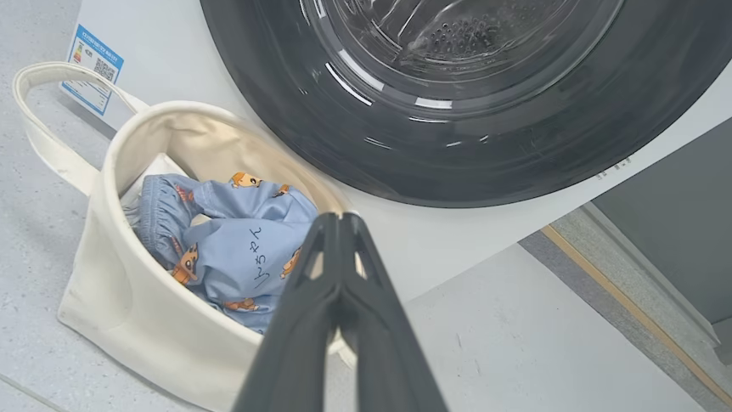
farthest of the spot at pixel <566, 375> and the spot at pixel <257, 236> - the spot at pixel <566, 375>
farthest of the spot at pixel <609, 14> and the spot at pixel <184, 20> - the spot at pixel <184, 20>
farthest of the spot at pixel <455, 379> and the spot at pixel <582, 288> - the spot at pixel <582, 288>
the spot at pixel <645, 155> z-depth - 44.0 cm
